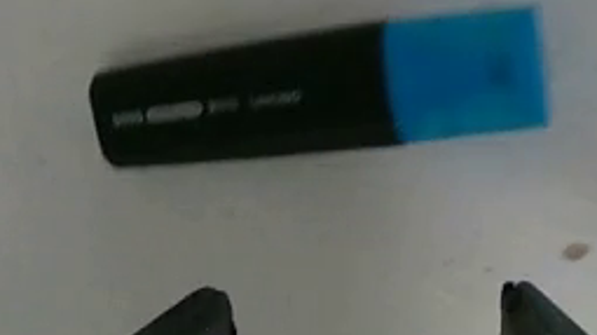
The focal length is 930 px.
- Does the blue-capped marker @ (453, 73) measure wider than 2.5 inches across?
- no
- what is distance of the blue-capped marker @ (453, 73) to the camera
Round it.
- I'd estimate 0.19 metres.
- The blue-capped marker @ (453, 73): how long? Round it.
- Best guess, 0.10 metres.
